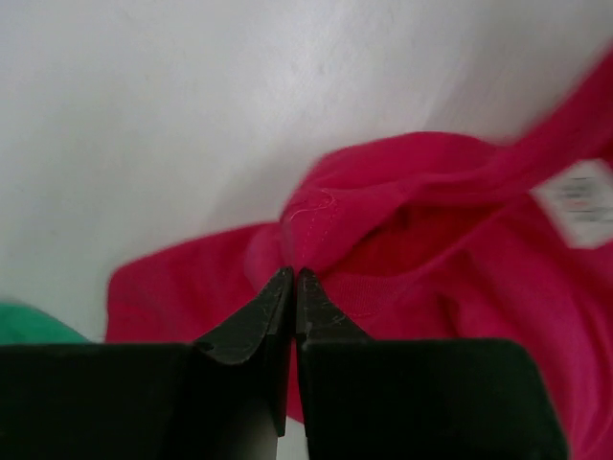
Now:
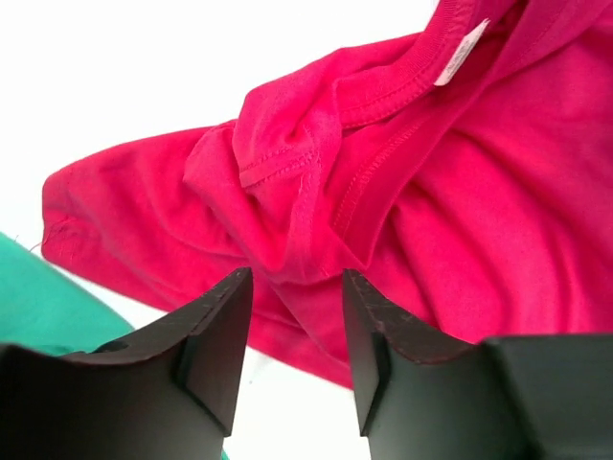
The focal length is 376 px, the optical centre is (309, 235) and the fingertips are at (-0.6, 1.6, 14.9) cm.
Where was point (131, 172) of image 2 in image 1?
[196, 267]
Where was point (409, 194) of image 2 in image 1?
[466, 286]
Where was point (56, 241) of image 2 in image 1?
[118, 331]
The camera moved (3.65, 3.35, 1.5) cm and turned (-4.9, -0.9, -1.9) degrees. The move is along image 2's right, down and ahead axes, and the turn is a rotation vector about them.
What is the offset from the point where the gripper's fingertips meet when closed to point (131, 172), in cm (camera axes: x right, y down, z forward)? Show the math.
Same point in image 1: (196, 267)
Lens distortion: small
Corrected for the turn = (196, 267) rotated by (4.9, 0.9, 1.9) degrees = (202, 231)
Shift in x = 202 - 131 = 71 px
Pixels from centre = 202 - 309 = -107 px
Depth = (focal length × move right - pixels from centre × move ahead) / shift = (376 × 3.65 - (-107) × 1.5) / 71 = (1372.4 - (-160.5)) / 71 = 1532.9 / 71 = 21.6 cm
Right of the camera = (x - centre x) × depth / focal length = (131 - 309) × 21.6 / 376 = -10.2 cm
Down from the camera = (y - centre y) × depth / focal length = (172 - 235) × 21.6 / 376 = -3.6 cm
From the fingertips = (right, down, depth) - fingertips = (-10.2, -3.6, 21.6) - (-0.6, 1.6, 14.9) = (-9.6, -5.2, 6.7) cm
Between the fingers? no
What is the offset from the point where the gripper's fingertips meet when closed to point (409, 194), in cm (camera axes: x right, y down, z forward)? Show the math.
Same point in image 1: (466, 286)
Lens distortion: small
Corrected for the turn = (466, 286) rotated by (4.9, 0.9, 1.9) degrees = (470, 259)
Shift in y = 259 - 194 = 65 px
Pixels from centre = 259 - 235 = 24 px
Depth = (focal length × move down - pixels from centre × move ahead) / shift = (376 × 3.35 - 24 × 1.5) / 65 = (1259.6 - 36) / 65 = 1223.6 / 65 = 18.8 cm
Right of the camera = (x - centre x) × depth / focal length = (409 - 309) × 18.8 / 376 = 5.0 cm
Down from the camera = (y - centre y) × depth / focal length = (194 - 235) × 18.8 / 376 = -2.1 cm
From the fingertips = (right, down, depth) - fingertips = (5.0, -2.1, 18.8) - (-0.6, 1.6, 14.9) = (5.6, -3.7, 3.9) cm
Between the fingers? no
